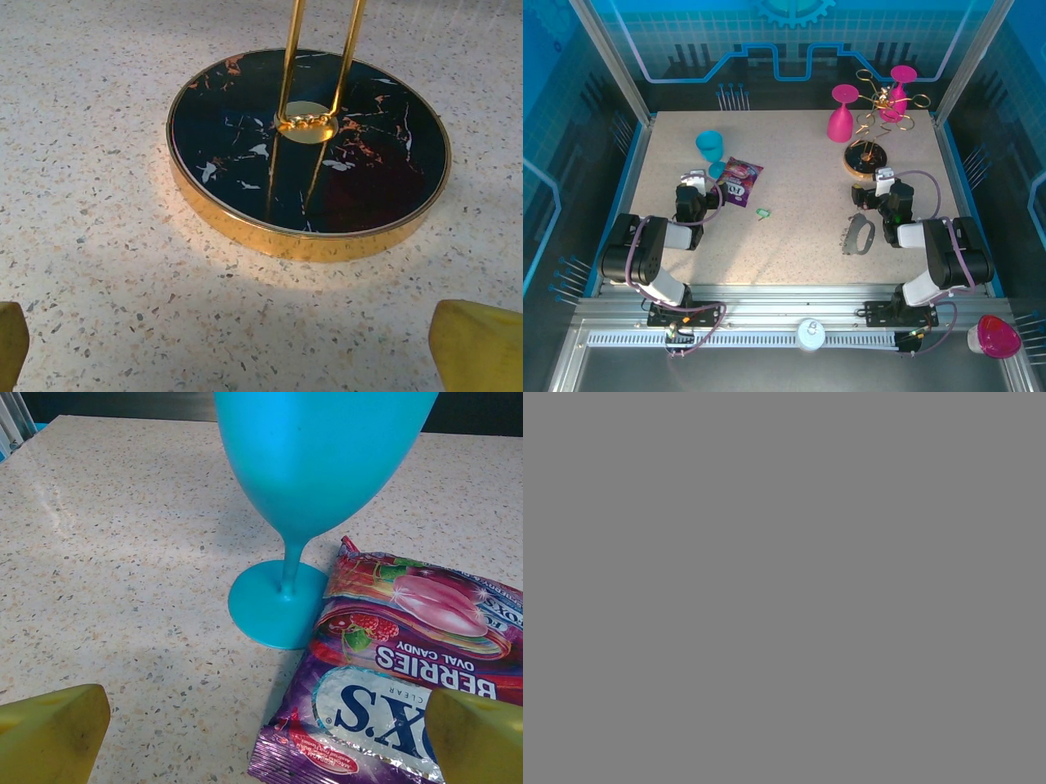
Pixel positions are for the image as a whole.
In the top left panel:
Q1. How far are you from the rack seen at (308, 153)? Measure from the fingertips. Measure in inches. No need to be exact.
A1. 5

